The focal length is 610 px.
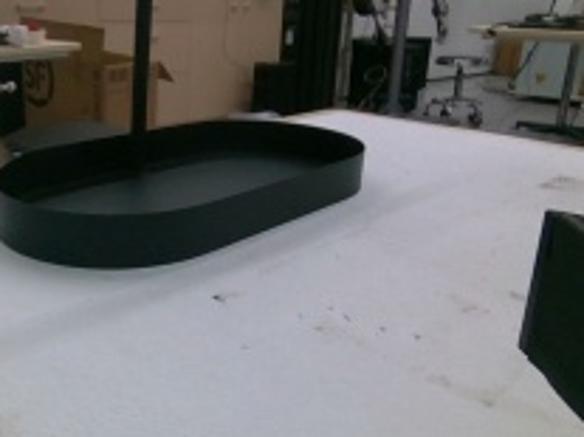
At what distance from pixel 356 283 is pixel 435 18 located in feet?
12.63

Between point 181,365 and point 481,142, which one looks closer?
point 181,365

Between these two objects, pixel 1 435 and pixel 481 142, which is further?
pixel 481 142

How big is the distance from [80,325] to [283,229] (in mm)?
161

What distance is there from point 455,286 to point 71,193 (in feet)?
0.83

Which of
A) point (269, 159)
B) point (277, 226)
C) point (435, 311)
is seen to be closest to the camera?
point (435, 311)

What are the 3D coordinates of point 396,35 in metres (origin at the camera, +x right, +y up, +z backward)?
(0.552, 1.010, -3.503)

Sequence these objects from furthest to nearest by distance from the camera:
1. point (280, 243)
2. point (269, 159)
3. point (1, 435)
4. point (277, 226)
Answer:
point (269, 159) > point (277, 226) > point (280, 243) > point (1, 435)

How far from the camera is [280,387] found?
229mm

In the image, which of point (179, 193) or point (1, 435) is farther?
point (179, 193)

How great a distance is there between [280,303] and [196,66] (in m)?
2.82

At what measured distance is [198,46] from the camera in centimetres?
295.2

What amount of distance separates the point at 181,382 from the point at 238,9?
10.232 ft

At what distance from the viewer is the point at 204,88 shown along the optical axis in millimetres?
3045

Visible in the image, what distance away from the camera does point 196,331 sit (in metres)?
0.26

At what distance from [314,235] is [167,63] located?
2.61 metres

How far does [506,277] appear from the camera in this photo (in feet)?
1.13

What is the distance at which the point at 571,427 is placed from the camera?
0.752 ft

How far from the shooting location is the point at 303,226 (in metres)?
0.39

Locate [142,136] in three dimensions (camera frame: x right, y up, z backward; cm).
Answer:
(-11.5, 6.3, -45.9)

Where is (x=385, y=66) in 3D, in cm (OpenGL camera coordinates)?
(53.3, 91.1, -380.0)

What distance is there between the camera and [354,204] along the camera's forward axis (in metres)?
0.44

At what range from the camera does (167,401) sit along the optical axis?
0.21 meters
